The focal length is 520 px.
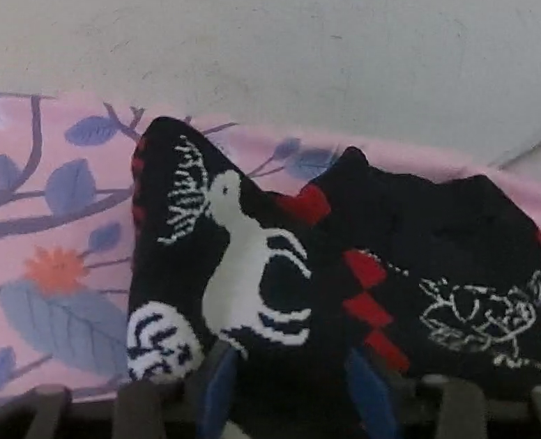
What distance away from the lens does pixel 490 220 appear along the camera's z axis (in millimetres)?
311

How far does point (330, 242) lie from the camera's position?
23.5 cm

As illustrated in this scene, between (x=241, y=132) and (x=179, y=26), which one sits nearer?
(x=179, y=26)

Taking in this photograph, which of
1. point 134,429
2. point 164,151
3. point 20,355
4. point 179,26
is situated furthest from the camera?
point 179,26

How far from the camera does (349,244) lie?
9.64 inches

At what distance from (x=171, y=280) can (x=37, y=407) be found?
7.8cm

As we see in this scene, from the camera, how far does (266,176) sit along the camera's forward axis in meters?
0.292

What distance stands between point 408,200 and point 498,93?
106 mm

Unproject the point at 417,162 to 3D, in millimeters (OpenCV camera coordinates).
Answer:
(98, -39, 337)

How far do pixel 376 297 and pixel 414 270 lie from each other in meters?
0.040

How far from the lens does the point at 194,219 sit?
0.177 meters

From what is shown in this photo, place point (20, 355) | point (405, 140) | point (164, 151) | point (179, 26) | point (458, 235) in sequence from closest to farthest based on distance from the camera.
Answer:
1. point (20, 355)
2. point (164, 151)
3. point (179, 26)
4. point (458, 235)
5. point (405, 140)

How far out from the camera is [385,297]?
8.74 inches

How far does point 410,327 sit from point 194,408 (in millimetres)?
138

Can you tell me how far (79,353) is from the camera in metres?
0.161

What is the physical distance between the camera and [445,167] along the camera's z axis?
34.4 cm

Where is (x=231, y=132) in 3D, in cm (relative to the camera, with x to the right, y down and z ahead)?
(-2.3, -5.0, 29.7)

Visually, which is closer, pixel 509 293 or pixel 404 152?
pixel 509 293

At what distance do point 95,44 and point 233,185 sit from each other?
5.03 inches

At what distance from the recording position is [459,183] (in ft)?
1.102

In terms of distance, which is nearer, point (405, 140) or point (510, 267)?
point (510, 267)

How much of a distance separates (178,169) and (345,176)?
130 millimetres

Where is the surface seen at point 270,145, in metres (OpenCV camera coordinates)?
(0.000, -0.043, 0.306)
